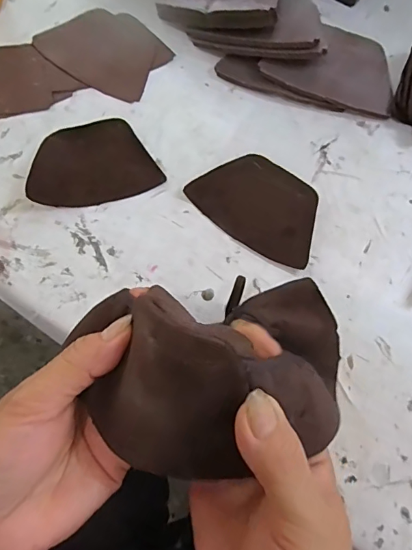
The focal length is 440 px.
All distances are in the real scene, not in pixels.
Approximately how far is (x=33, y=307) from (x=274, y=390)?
22.2 centimetres

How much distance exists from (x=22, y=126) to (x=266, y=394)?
1.075 feet

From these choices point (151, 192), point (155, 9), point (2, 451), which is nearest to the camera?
point (2, 451)

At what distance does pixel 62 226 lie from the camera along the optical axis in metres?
0.348

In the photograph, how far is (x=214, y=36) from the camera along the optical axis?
38.3 cm

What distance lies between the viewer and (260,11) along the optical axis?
346mm

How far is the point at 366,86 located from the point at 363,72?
1.3cm

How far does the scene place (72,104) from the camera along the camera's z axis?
0.385 metres

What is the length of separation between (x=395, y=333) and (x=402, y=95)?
20.1 cm

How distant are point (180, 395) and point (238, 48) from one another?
32.2 cm

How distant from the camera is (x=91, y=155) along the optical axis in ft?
1.177

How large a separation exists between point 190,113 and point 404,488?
0.331m

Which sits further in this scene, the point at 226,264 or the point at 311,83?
the point at 311,83

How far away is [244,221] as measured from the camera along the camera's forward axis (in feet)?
1.130

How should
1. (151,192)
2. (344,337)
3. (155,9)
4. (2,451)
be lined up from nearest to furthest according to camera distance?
(2,451), (344,337), (151,192), (155,9)

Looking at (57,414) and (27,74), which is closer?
(57,414)

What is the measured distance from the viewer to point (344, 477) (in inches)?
11.59

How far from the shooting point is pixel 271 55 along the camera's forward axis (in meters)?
0.371

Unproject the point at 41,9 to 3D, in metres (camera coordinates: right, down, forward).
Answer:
(-0.160, -0.257, 0.416)

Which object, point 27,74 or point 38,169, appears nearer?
point 38,169

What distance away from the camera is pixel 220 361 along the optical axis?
171 millimetres

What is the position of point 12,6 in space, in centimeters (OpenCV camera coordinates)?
(-18.8, -26.2, 41.9)

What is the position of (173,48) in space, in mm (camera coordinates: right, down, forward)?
(-30, -211, 398)
